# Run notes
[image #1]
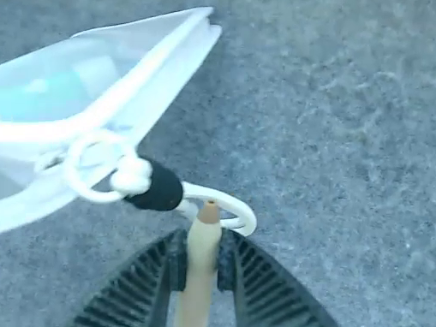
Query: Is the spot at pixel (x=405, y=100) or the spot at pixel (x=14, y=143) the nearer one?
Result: the spot at pixel (x=14, y=143)
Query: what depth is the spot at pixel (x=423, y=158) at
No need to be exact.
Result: It's about 9 inches away.
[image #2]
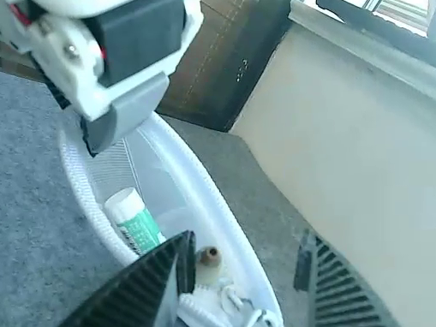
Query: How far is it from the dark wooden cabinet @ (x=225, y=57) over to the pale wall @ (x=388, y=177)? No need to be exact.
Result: I get 14 inches.
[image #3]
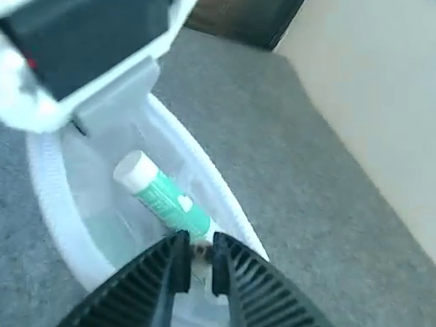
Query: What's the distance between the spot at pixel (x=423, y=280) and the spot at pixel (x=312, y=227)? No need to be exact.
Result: The distance is about 5 inches.
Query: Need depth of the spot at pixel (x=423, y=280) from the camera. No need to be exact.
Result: Estimated at 16 inches.
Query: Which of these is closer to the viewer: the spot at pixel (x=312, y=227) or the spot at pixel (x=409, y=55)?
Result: That would be the spot at pixel (x=312, y=227).
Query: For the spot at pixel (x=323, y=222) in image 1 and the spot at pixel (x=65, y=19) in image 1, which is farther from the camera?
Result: the spot at pixel (x=65, y=19) in image 1
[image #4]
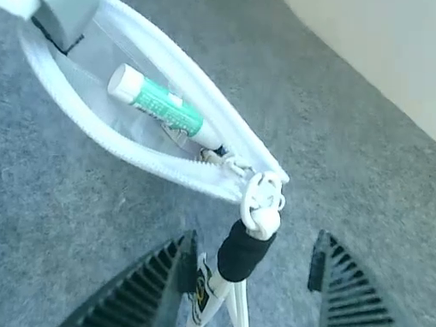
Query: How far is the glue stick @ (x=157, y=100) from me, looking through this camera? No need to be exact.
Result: Somewhere near 8 inches.
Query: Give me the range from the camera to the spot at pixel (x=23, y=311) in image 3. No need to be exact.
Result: Around 9 inches.
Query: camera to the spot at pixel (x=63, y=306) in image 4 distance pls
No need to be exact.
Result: The spot at pixel (x=63, y=306) in image 4 sits about 9 inches away.
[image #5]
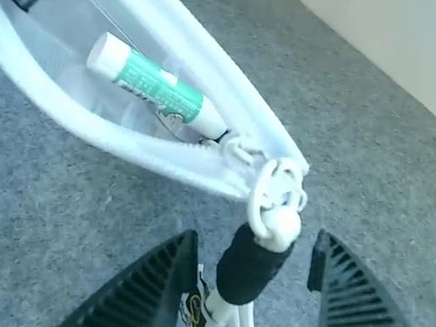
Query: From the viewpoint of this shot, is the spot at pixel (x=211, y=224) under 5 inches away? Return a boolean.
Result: false
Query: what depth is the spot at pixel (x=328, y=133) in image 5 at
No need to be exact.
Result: It's 14 inches away.
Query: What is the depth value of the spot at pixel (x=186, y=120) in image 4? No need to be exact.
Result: The spot at pixel (x=186, y=120) in image 4 sits about 9 inches away.
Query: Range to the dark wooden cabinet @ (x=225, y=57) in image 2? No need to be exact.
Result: Estimated at 28 inches.
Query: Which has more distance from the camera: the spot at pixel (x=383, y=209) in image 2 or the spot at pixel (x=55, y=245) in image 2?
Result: It's the spot at pixel (x=383, y=209) in image 2.
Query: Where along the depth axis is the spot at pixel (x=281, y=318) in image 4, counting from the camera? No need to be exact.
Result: About 10 inches.
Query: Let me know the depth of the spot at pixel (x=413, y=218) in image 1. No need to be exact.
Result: That's 9 inches.
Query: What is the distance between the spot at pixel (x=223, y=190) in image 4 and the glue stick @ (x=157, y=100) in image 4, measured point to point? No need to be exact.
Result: Best guess: 4 inches.
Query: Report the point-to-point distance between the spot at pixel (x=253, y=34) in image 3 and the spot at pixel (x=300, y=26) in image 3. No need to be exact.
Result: 3 inches
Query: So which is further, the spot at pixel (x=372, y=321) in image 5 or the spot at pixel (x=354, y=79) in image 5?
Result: It would be the spot at pixel (x=354, y=79) in image 5.
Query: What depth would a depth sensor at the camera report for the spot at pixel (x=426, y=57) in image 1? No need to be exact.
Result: I'd say 9 inches.
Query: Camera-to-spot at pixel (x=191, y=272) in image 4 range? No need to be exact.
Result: The depth is 5 inches.
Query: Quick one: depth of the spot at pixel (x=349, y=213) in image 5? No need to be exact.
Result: 11 inches.
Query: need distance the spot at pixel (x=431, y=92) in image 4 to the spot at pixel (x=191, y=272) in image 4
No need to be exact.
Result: It comes to 17 inches.
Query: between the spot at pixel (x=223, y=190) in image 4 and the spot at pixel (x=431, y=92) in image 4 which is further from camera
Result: Looks like the spot at pixel (x=431, y=92) in image 4.
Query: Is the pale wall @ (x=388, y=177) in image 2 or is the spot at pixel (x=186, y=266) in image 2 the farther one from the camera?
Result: Looks like the pale wall @ (x=388, y=177) in image 2.
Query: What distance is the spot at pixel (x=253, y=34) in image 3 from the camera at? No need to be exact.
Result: 27 inches.
